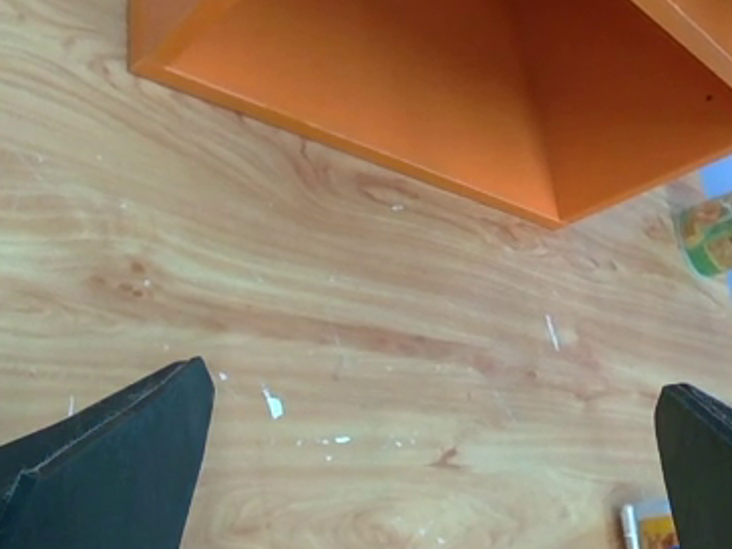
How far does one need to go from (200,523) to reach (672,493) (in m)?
0.226

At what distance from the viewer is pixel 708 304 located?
767mm

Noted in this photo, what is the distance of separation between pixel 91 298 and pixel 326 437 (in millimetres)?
125

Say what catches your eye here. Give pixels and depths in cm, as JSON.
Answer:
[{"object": "small white-topped can", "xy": [728, 228], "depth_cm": 73.3}]

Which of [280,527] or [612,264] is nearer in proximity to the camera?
[280,527]

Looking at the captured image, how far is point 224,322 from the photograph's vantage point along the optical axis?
14.05 inches

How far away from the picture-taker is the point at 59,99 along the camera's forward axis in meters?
0.337

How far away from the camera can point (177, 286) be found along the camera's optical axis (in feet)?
1.136

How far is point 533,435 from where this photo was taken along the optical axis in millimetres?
488

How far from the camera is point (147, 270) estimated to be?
0.339 meters

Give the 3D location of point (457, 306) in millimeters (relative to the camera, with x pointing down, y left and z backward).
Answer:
(20, -56, -478)

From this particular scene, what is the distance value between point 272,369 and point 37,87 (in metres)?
0.154

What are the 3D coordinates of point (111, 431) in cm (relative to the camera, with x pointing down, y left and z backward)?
(2.2, 3.5, -11.1)

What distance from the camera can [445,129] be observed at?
1.682 feet

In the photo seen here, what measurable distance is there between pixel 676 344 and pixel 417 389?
1.175 ft

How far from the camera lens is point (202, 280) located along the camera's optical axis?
356mm

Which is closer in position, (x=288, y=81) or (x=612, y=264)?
(x=288, y=81)

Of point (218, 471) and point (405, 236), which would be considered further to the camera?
point (405, 236)
